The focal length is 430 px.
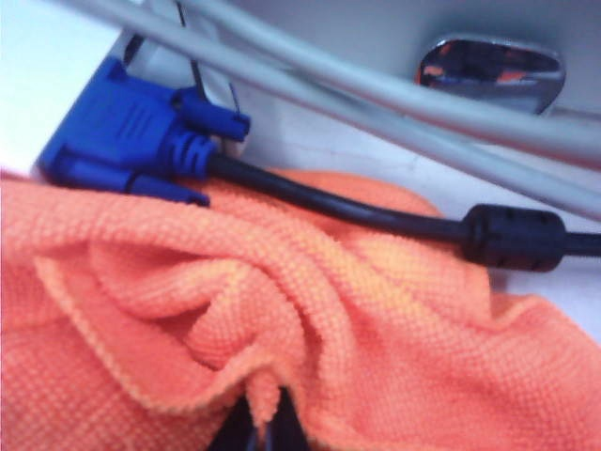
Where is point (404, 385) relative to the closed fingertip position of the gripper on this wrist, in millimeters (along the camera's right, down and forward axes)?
(33, 2, 8)

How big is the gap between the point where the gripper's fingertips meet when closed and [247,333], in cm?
1.5

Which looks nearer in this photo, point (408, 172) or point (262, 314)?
point (262, 314)

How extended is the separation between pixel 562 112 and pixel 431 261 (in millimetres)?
79

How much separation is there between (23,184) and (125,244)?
0.026 meters

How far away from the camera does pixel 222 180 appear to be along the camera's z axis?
4.49 inches

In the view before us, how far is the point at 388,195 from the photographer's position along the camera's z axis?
119mm

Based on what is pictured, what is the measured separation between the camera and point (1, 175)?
9.9 centimetres

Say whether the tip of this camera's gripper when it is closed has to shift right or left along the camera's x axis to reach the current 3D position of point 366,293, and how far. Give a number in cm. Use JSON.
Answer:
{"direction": "right", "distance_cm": 2.4}

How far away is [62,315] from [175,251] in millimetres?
29

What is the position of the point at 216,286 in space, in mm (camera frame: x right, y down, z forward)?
(-19, 13, 92)

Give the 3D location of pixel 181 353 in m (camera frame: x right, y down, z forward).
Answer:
(-0.028, 0.029, 0.096)

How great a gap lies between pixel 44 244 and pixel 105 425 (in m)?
0.040

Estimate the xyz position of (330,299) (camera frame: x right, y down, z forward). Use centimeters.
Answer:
(0.6, 1.7, 9.7)

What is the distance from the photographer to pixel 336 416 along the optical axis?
3.81 inches

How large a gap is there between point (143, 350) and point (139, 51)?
8.0 cm

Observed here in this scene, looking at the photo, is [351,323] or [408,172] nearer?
[351,323]

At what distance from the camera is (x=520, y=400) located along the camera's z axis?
10.2 cm

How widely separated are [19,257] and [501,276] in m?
0.122

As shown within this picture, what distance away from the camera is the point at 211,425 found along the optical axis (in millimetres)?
90

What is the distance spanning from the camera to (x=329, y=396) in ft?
0.314

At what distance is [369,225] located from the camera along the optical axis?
11.2cm

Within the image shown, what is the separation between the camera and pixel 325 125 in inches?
5.60

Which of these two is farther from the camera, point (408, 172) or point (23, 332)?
point (408, 172)
